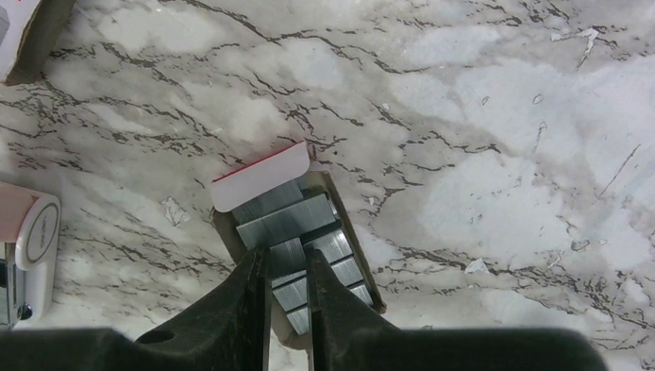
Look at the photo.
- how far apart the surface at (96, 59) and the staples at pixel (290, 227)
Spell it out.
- Eight centimetres.
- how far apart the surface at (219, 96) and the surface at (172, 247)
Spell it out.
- Six centimetres.
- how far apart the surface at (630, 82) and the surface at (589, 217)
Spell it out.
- Five centimetres.
